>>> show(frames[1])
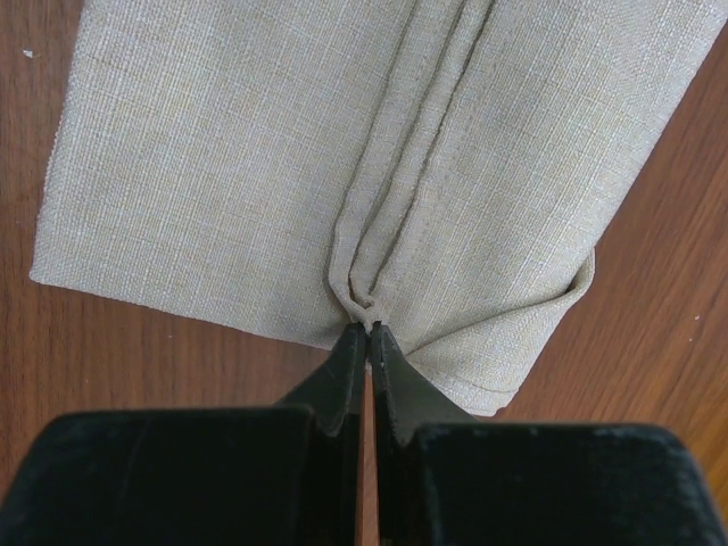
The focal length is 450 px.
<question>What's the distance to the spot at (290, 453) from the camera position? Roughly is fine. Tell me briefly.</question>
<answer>The depth of the spot at (290, 453) is 3 centimeters.</answer>
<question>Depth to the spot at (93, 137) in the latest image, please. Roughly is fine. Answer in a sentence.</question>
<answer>The camera is separated from the spot at (93, 137) in the latest image by 12 centimeters.</answer>
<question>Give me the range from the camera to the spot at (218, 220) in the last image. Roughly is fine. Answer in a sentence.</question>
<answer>The spot at (218, 220) in the last image has a depth from the camera of 14 centimeters.</answer>
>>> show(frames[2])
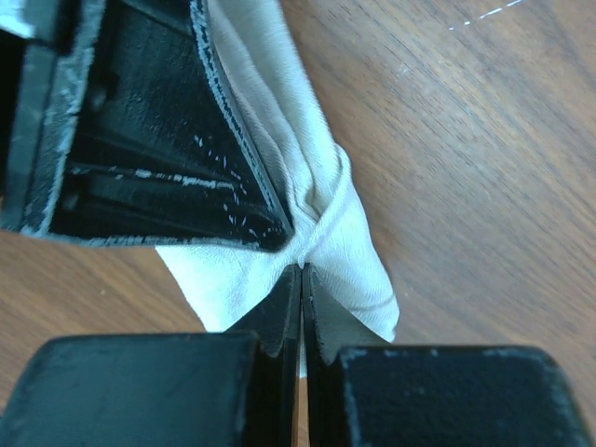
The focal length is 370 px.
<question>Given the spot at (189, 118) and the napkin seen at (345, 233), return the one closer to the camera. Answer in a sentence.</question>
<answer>The nearer to the camera, of the spot at (189, 118) and the napkin seen at (345, 233), is the spot at (189, 118).</answer>
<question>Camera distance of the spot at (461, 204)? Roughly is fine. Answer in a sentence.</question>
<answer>The spot at (461, 204) lies at roughly 15 centimeters from the camera.</answer>
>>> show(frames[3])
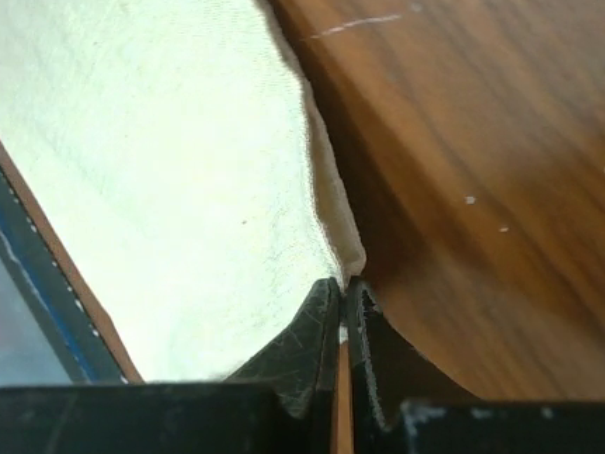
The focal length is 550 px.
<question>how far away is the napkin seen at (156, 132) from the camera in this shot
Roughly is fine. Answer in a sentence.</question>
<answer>The napkin seen at (156, 132) appears at a camera distance of 25 centimeters.</answer>
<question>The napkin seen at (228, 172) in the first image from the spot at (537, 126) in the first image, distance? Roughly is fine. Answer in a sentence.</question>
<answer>The 3D distance between the napkin seen at (228, 172) in the first image and the spot at (537, 126) in the first image comes to 9 centimeters.</answer>
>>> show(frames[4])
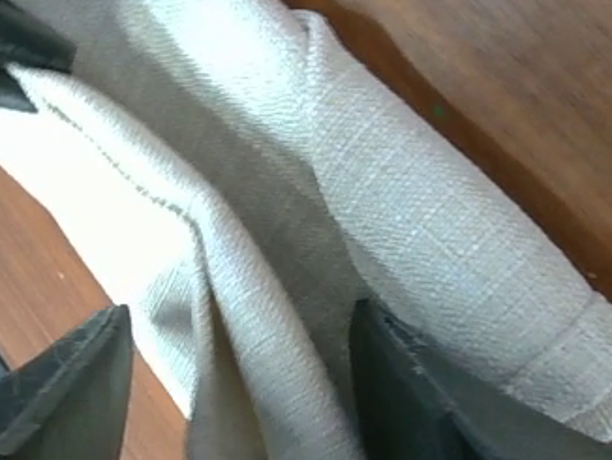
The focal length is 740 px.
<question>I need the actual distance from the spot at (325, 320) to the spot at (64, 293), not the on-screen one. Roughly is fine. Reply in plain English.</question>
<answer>Straight-line distance, the spot at (325, 320) to the spot at (64, 293): 13 centimeters.</answer>
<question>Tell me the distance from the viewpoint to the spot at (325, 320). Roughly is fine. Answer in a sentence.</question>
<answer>The z-distance from the camera to the spot at (325, 320) is 15 centimeters.</answer>
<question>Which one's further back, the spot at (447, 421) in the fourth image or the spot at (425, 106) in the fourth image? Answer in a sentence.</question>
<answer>Checking the spot at (447, 421) in the fourth image against the spot at (425, 106) in the fourth image, the farther from the camera turns out to be the spot at (425, 106) in the fourth image.</answer>
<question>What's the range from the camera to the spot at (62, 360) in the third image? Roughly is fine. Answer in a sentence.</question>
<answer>The camera sees the spot at (62, 360) in the third image at a depth of 49 centimeters.</answer>
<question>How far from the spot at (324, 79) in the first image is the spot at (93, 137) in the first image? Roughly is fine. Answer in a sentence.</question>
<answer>distance from the spot at (93, 137) in the first image to the spot at (324, 79) in the first image is roughly 7 centimeters</answer>
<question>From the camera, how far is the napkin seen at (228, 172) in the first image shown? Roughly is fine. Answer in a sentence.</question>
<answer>The camera's distance to the napkin seen at (228, 172) in the first image shown comes out to 13 centimeters.</answer>
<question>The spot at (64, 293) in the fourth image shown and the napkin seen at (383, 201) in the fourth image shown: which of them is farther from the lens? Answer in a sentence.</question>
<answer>Of the spot at (64, 293) in the fourth image shown and the napkin seen at (383, 201) in the fourth image shown, the more distant from the viewpoint is the spot at (64, 293) in the fourth image shown.</answer>
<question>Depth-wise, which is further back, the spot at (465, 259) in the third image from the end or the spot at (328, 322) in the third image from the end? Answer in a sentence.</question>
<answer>Depth comparison of the spot at (465, 259) in the third image from the end and the spot at (328, 322) in the third image from the end: the farther is the spot at (465, 259) in the third image from the end.</answer>
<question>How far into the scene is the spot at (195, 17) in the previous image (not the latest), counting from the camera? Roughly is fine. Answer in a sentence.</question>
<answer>The camera's distance to the spot at (195, 17) in the previous image (not the latest) comes out to 20 centimeters.</answer>
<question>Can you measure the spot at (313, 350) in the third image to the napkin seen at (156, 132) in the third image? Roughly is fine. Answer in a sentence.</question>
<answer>Between the spot at (313, 350) in the third image and the napkin seen at (156, 132) in the third image, the distance is 18 centimeters.</answer>
